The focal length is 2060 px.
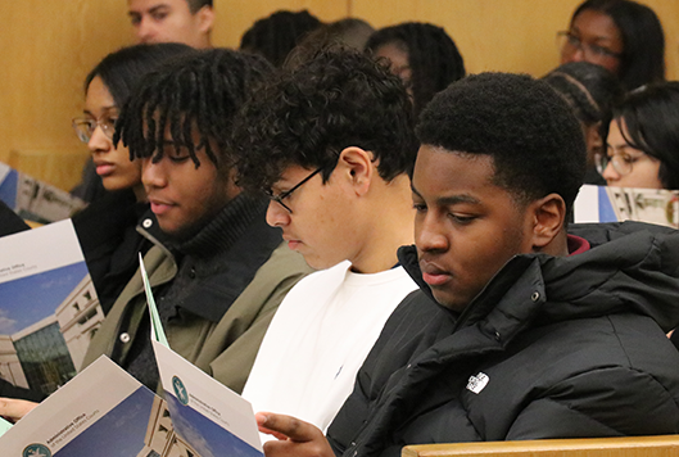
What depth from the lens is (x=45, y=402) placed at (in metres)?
2.87

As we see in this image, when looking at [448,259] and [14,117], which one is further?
[14,117]

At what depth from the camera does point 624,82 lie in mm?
8899

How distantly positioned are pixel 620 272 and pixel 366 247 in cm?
107

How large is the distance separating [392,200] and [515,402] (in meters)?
1.23

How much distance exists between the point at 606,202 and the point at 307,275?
3.18 ft

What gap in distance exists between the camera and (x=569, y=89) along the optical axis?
7.29 metres

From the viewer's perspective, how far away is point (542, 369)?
2.63 m

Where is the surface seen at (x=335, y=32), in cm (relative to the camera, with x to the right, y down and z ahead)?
(-1, -71, 750)

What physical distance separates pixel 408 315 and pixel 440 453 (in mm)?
992

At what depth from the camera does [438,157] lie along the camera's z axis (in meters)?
2.86

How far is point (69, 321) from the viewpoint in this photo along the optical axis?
4.93 metres

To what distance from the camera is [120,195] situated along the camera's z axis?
6.23 meters

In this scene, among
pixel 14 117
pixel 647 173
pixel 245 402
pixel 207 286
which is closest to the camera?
pixel 245 402

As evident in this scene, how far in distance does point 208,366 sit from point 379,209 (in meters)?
0.68

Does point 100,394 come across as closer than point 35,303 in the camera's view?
Yes

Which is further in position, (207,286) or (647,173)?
(647,173)

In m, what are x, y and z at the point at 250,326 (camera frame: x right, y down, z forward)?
(-0.18, 0.20, 4.31)

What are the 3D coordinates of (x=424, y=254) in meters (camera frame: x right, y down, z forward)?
(0.12, 0.04, 2.88)

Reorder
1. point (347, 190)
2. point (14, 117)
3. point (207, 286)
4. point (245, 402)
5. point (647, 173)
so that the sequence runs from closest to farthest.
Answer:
1. point (245, 402)
2. point (347, 190)
3. point (207, 286)
4. point (647, 173)
5. point (14, 117)

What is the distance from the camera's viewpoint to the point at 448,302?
115 inches

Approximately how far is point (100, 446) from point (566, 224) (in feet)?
2.54

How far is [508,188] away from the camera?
2803 millimetres
